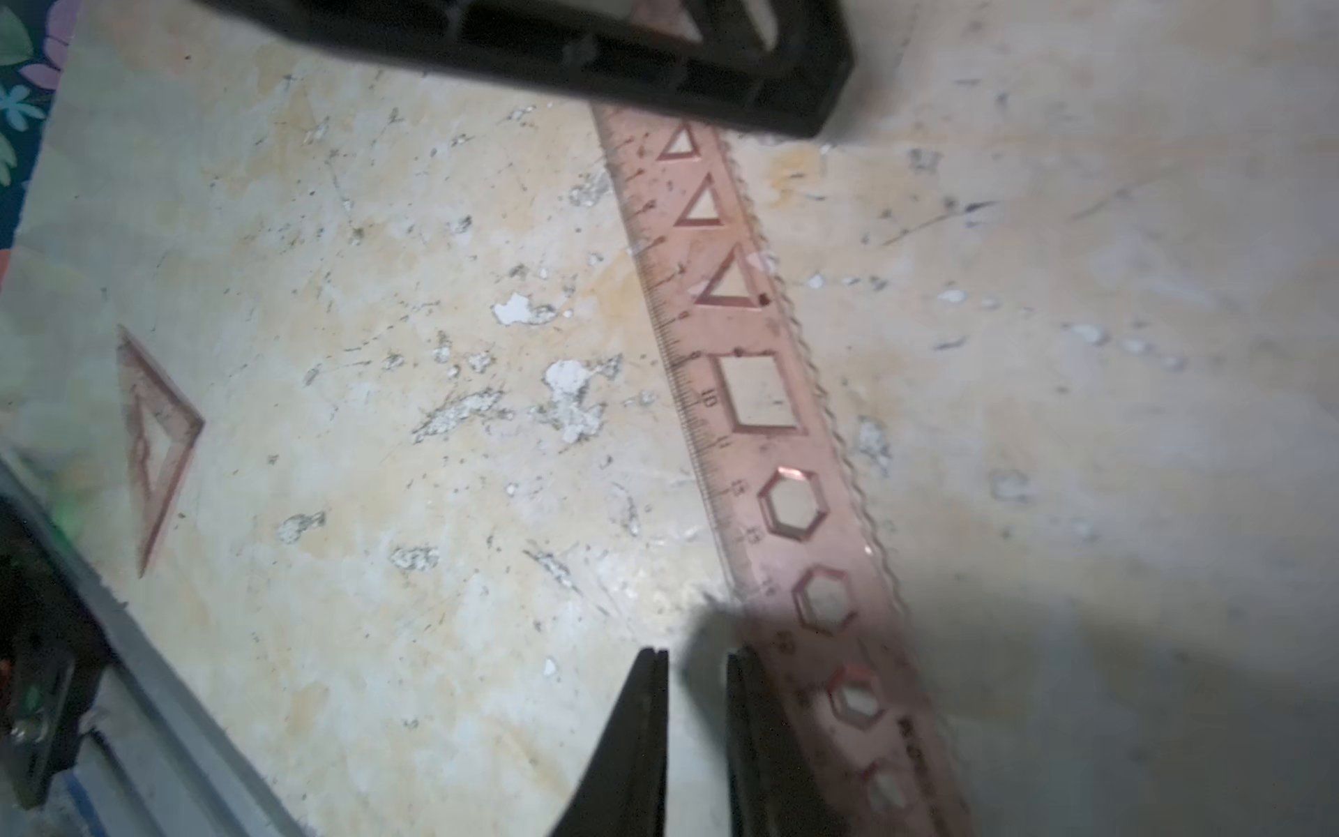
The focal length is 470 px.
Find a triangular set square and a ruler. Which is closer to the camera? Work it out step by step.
Triangular set square: at (156, 434), depth ≈ 21.6 cm
Ruler: at (761, 405), depth ≈ 10.4 cm
Compare the depths: 10.4 < 21.6
Closer to the camera: ruler
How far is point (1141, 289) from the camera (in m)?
0.080
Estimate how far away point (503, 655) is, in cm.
12.3
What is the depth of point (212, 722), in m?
0.174
